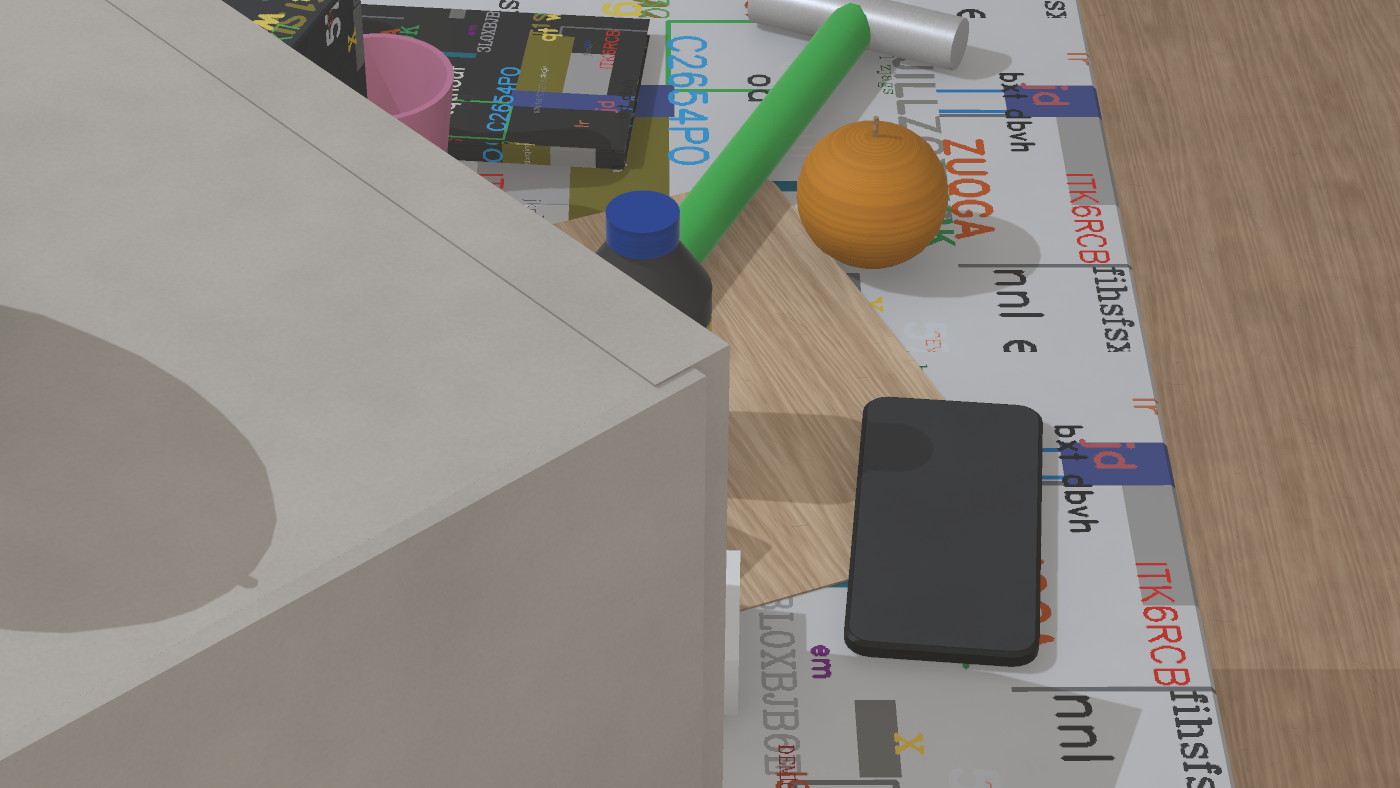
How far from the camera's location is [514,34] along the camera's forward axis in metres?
1.601

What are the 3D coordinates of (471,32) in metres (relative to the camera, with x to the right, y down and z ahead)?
(-0.115, -0.182, 1.602)

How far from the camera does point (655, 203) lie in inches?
50.58

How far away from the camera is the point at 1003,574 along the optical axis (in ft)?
4.207

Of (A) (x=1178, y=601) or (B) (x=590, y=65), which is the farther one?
(B) (x=590, y=65)

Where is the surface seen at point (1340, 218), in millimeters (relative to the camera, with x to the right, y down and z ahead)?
(541, -148, 2681)

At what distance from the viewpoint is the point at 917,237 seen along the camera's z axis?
1.432 m

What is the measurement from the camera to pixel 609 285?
22.63 inches

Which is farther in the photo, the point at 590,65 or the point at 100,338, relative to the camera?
the point at 590,65

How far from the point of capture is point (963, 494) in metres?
1.322

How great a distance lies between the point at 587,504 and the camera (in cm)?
54.9

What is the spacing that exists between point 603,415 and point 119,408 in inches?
3.28

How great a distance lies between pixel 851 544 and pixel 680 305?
121 mm

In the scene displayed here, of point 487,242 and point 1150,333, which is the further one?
point 1150,333

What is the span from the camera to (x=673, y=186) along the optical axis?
4.968 ft

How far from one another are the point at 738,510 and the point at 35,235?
2.480 feet

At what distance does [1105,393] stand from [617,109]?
30.2 centimetres
